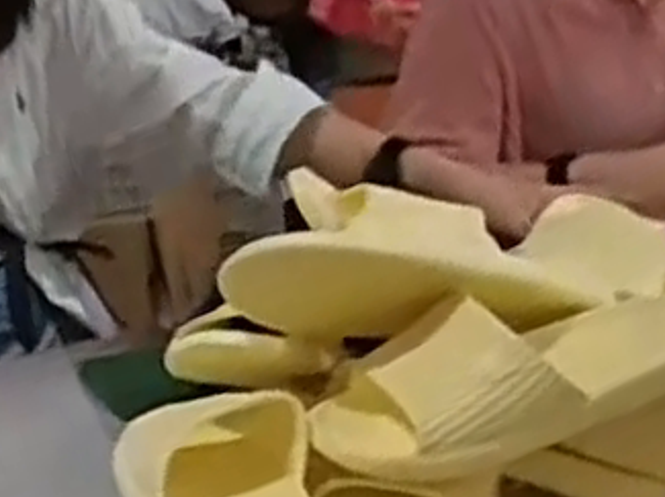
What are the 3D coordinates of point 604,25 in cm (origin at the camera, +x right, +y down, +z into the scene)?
(30.7, -25.1, 160.8)

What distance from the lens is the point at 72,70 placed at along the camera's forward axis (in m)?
1.383

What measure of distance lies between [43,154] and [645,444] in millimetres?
766

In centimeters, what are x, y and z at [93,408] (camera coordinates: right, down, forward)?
(-18.9, 12.6, 104.0)

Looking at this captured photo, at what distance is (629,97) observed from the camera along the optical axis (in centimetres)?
162.8

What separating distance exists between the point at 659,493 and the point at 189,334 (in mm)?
308

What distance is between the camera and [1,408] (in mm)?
1044

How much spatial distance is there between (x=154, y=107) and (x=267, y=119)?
0.363 ft

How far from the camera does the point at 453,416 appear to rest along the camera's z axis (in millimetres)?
734

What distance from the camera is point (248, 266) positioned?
796 mm

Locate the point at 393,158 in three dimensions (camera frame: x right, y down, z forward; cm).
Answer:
(5.8, -8.6, 131.8)

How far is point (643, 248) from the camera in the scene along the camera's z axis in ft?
3.485

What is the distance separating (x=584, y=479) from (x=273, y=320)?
22.0 centimetres

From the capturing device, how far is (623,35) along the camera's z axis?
161.1 cm

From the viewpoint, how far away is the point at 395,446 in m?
0.754

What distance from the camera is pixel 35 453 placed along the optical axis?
952mm

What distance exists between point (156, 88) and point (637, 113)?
0.615m
